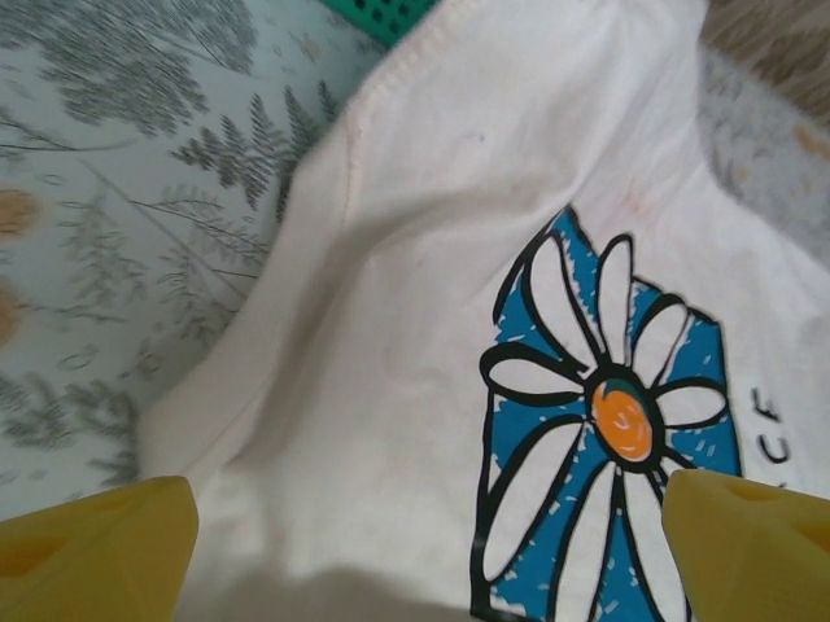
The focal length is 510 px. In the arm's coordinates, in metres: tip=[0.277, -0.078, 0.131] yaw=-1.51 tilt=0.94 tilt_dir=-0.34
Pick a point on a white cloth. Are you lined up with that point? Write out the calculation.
White cloth: at (514, 316)
Going straight down, the gripper lands at: (280, 508)
Offset right in the image ~ 0.113 m
Offset up in the image ~ 0.095 m
Image right, in the arm's axes = (cos(yaw), sin(yaw)) = (cos(-1.51), sin(-1.51)) = (0.061, -0.998)
Image up, in the arm's axes = (-sin(yaw), cos(yaw)) = (0.998, 0.061)
Move = offset right * image right + offset up * image up = 0.113 * (0.061, -0.998) + 0.095 * (0.998, 0.061) = (0.102, -0.107) m
New position = tip + move = (0.277, -0.078) + (0.102, -0.107) = (0.379, -0.185) m
Distance to move = sqrt(0.102**2 + (-0.107)**2) = 0.148 m
Lined up (within 0.02 m)? 0.148 >= 0.02, so no
